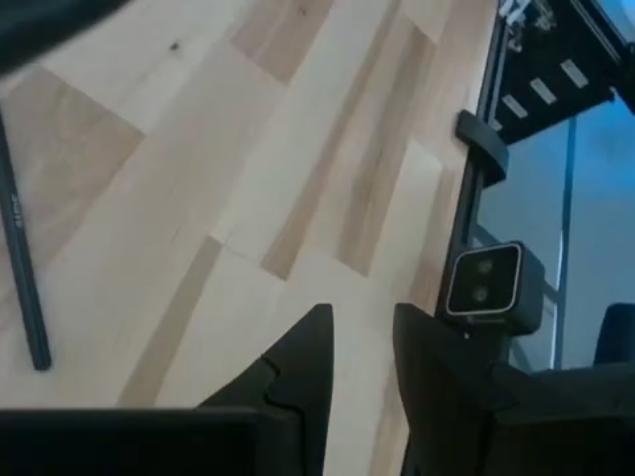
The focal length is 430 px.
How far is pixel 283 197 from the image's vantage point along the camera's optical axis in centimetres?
22.1

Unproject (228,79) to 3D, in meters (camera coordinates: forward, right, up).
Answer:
(0.222, -0.046, 0.081)

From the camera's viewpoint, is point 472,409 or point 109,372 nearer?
point 472,409

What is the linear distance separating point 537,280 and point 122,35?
242 millimetres

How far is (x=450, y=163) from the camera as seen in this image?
0.31m

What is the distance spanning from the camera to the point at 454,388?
0.07 m

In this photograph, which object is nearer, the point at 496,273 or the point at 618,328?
the point at 496,273

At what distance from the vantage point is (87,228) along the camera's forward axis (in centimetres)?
16.9

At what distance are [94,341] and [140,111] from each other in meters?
0.10

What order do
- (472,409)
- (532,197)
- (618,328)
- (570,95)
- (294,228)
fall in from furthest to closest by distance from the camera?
(532,197), (618,328), (570,95), (294,228), (472,409)

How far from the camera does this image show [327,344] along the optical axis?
80 mm

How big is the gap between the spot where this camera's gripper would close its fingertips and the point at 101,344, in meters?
0.11

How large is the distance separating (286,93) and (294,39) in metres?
0.04

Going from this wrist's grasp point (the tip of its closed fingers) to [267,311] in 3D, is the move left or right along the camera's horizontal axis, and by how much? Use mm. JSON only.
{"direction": "left", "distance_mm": 37}

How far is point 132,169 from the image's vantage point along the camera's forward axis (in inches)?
7.24

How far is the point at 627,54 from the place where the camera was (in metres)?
0.54

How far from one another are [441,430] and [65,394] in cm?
13.6

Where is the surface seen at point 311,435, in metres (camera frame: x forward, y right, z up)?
(0.060, -0.001, -0.028)

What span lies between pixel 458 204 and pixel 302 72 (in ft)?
0.46

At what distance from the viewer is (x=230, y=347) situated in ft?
0.61

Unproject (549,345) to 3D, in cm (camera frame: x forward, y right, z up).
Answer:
(168.9, 94.1, -43.6)

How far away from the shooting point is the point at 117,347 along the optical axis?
16.4 cm

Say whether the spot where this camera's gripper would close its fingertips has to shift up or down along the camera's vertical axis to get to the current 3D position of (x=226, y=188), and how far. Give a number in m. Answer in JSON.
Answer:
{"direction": "up", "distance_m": 0.044}

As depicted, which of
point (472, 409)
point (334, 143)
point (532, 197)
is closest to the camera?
point (472, 409)

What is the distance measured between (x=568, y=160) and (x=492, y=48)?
220.5cm

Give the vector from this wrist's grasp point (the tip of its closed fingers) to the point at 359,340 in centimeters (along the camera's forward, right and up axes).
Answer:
(11.5, 0.8, -3.4)

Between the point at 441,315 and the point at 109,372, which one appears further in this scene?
the point at 441,315
